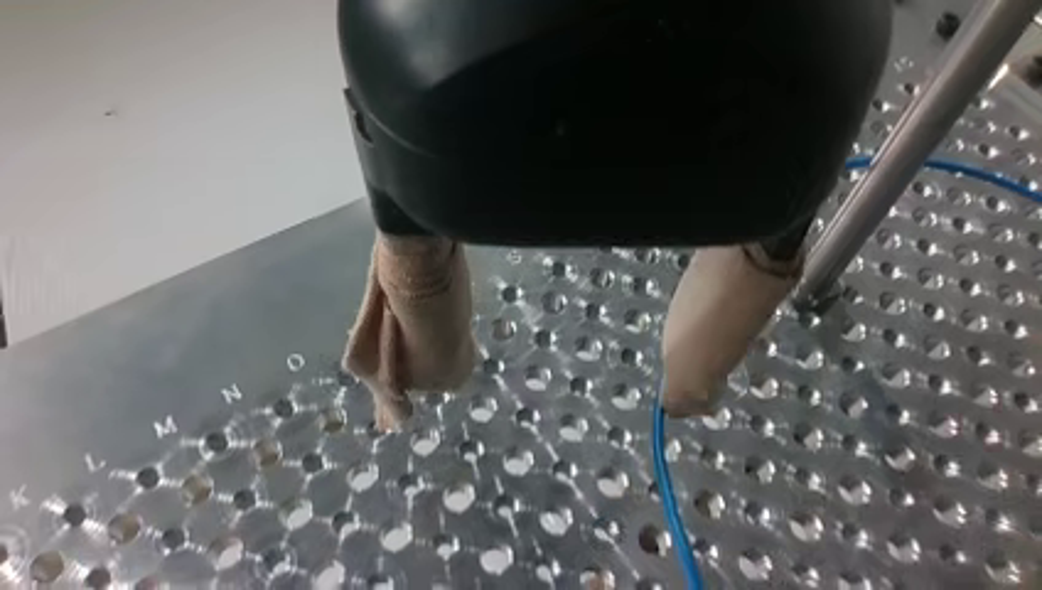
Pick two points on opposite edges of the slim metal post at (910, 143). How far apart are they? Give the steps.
Actual size ≈ 1.1 cm
Opposite edges: (893, 131), (928, 157)
Apparent size = √((928 - 893)² + (157 - 131)²) = 44 px
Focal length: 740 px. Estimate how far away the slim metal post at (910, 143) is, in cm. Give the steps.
Distance = focal length · actual size / apparent size = 740 · 1.1 / 44 = 18.5 cm
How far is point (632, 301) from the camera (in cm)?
25.4
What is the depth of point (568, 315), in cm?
24.9
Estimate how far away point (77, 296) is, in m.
0.24
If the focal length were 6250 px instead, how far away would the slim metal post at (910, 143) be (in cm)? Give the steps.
Distance = focal length · actual size / apparent size = 6250 · 1.1 / 44 = 156.3 cm
